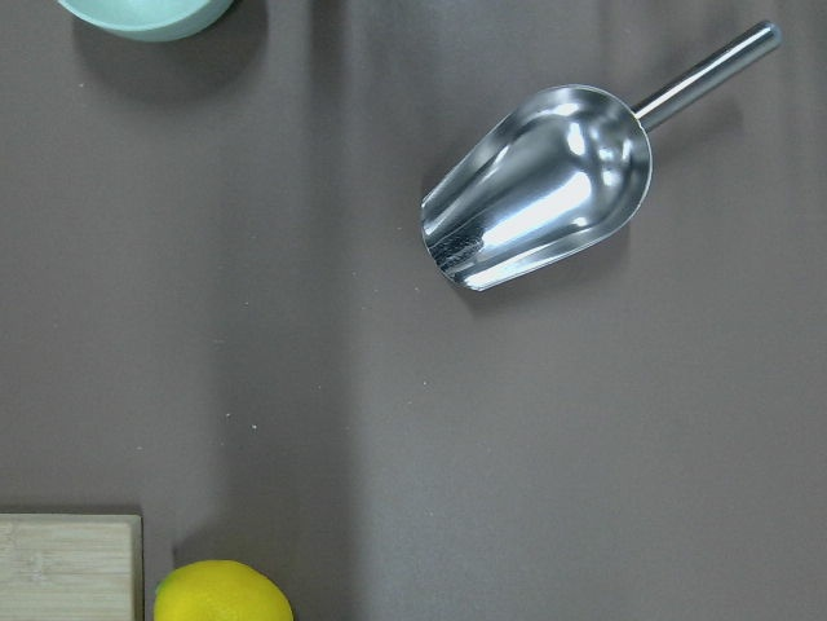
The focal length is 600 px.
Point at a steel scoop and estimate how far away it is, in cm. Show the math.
Location: (544, 189)
Opposite edges: (562, 87), (644, 195)
Size in the image = sqrt((644 - 562)^2 + (195 - 87)^2) = 136 px
Physical size ≈ 8.4 cm
Distance from the camera = focal length * physical size / size in the image = 600 * 8.4 / 136 = 37.1 cm
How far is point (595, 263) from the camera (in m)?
0.400
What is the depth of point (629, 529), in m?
0.395
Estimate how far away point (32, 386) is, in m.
0.404
